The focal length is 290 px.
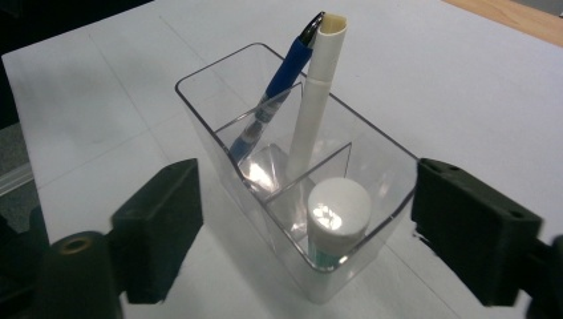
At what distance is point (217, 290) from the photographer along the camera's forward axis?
0.19m

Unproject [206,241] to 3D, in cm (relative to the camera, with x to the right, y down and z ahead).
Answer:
(-5.5, 6.1, 21.4)

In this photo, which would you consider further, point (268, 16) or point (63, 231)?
point (268, 16)

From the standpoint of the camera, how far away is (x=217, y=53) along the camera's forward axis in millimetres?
346

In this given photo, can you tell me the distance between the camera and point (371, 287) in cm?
18.7

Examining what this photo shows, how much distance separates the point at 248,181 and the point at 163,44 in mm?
306

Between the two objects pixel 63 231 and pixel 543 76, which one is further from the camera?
pixel 543 76

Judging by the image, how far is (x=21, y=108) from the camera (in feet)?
1.03

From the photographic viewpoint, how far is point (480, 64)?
30.0 cm

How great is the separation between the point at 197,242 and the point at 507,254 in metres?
0.19

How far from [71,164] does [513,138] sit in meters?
0.39

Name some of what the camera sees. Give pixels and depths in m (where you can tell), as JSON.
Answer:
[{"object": "metal clip", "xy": [311, 29], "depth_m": 0.137}, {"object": "white-capped glue stick", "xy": [337, 222]}, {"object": "white marker-like pen", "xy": [318, 93], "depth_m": 0.148}, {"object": "clear plastic three-part organiser", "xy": [219, 109]}]

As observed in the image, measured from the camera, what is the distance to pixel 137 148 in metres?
0.27

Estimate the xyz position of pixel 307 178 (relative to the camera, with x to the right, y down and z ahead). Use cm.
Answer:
(1.4, 1.0, 14.9)

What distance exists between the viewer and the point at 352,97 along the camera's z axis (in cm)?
28.8

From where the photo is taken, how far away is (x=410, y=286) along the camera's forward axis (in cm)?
18.6

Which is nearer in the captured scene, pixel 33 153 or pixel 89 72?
pixel 33 153

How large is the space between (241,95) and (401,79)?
18.7 centimetres
